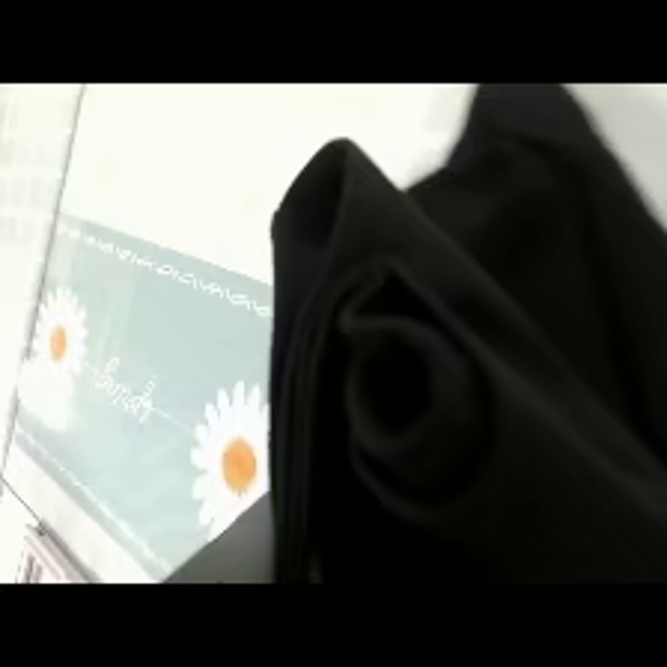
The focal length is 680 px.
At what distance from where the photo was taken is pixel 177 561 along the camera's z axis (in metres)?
0.56

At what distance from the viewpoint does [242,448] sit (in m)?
0.51

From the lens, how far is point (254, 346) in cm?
49.8

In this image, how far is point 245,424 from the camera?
50.2 centimetres

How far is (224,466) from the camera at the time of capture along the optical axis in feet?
1.71

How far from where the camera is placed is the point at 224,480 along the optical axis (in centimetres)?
51.9

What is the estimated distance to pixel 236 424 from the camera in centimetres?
51.0

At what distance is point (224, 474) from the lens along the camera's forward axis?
0.52m
